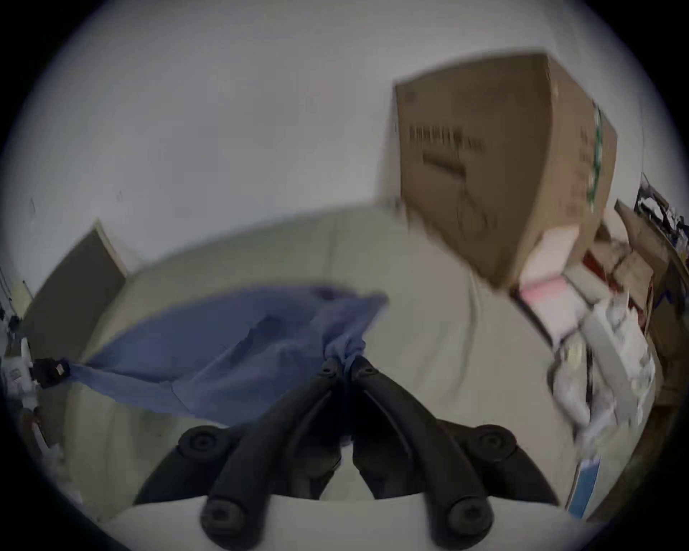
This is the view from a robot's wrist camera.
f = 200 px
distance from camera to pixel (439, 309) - 12.6 in
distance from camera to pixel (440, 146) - 16.9 in
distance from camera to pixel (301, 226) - 23.5 in
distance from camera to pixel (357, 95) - 20.6 in
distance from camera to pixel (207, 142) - 20.3 in
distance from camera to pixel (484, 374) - 8.8 in
